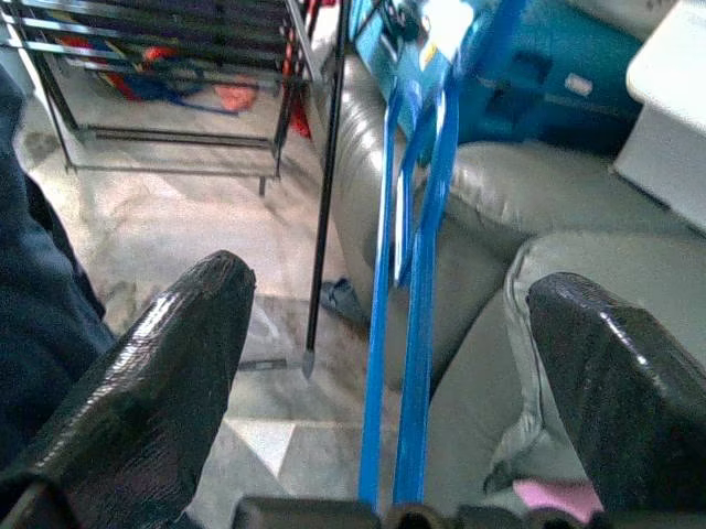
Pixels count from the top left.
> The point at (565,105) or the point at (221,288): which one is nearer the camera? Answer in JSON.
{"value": "point at (221,288)"}
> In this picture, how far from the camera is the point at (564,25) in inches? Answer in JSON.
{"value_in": 24.5}
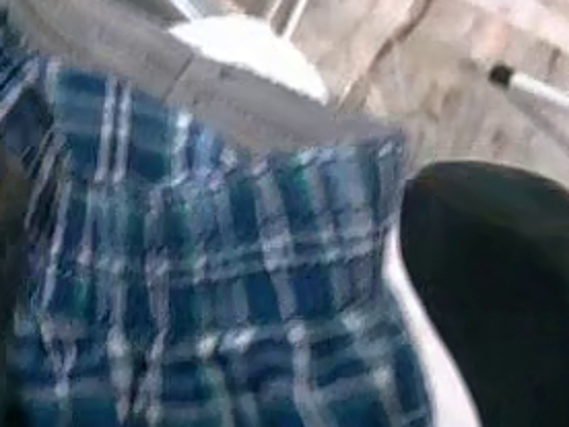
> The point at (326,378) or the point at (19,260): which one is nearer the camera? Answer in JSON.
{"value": "point at (19,260)"}
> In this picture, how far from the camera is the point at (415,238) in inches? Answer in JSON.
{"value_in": 4.2}
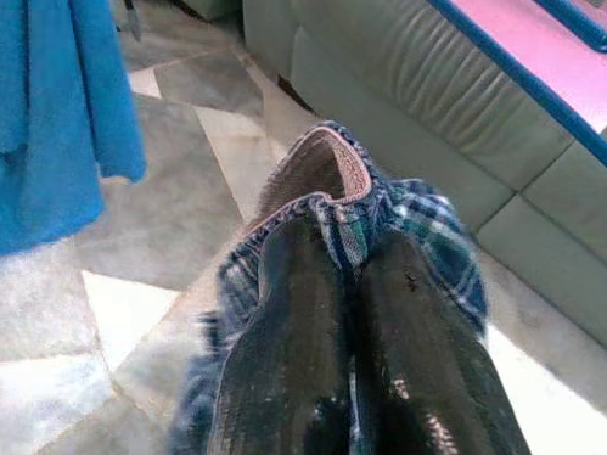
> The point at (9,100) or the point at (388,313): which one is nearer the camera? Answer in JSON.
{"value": "point at (388,313)"}
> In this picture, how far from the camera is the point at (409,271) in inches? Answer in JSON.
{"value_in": 2.9}
